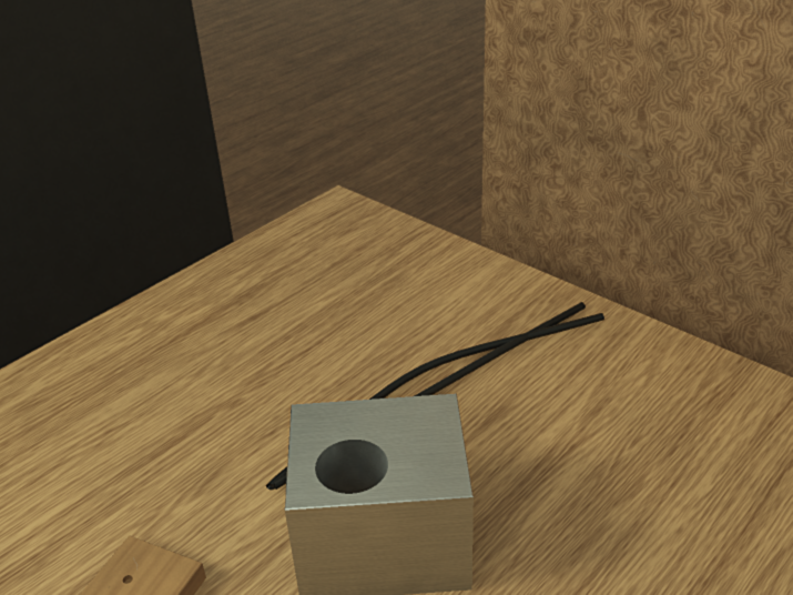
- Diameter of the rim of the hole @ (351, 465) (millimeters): 37
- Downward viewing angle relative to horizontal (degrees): 36
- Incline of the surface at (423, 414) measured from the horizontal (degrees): 0
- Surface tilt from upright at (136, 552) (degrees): 90
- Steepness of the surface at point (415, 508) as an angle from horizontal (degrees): 90
